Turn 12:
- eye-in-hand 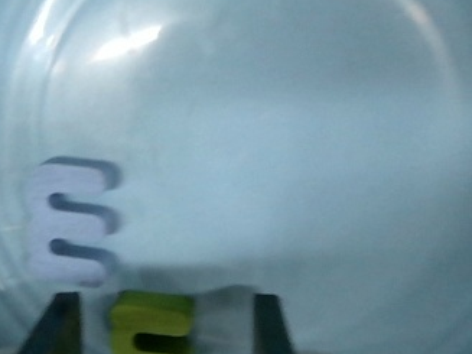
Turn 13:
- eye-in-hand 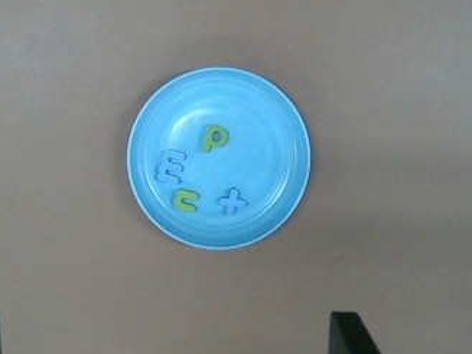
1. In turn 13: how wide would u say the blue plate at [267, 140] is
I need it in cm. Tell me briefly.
Approximately 20.2 cm.
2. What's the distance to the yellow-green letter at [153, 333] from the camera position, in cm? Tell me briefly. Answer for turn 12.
Roughly 16.7 cm from the viewpoint.
